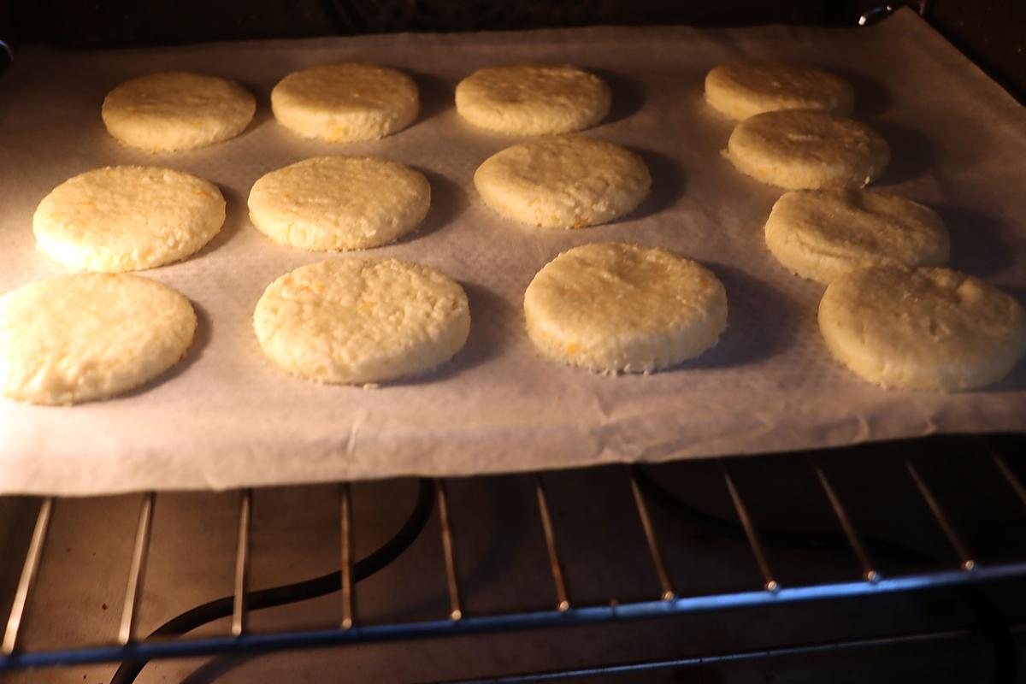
Along the camera's viewing axis, point [594, 521] is 517 mm out.
Of the round cookie near [362, 320] and point [1008, 107], the one nearer the lens is the round cookie near [362, 320].
Going straight from the round cookie near [362, 320] to point [594, 521] covers 135 mm.
The 3D distance between point [996, 377] and point [1008, 107] comes to 159 mm.
The z-distance from the camera to point [996, 377] is 419 mm.
